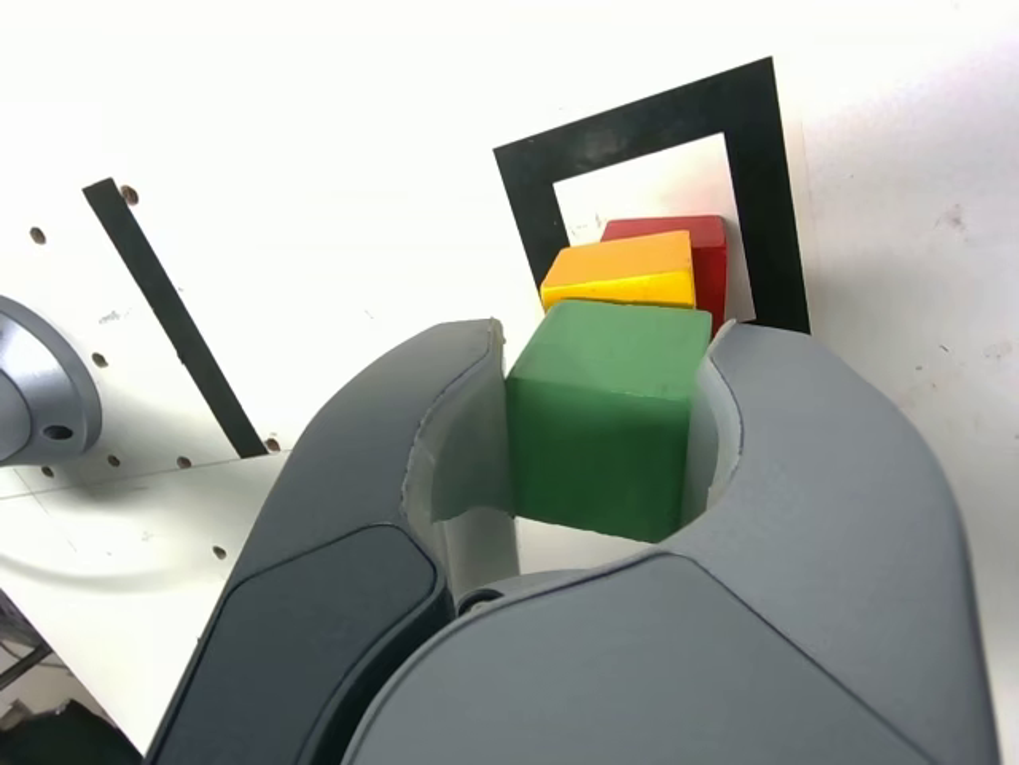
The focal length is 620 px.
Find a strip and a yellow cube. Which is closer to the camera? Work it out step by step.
Strip: pixel (104, 198), depth: about 28.1 cm
Yellow cube: pixel (642, 270), depth: about 16.4 cm
Compare the depths: 16.4 < 28.1
Answer: yellow cube
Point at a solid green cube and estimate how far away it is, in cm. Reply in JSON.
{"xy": [628, 439], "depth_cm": 11.5}
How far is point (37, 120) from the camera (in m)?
0.270
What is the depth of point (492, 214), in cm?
24.2
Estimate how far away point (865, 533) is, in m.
0.063
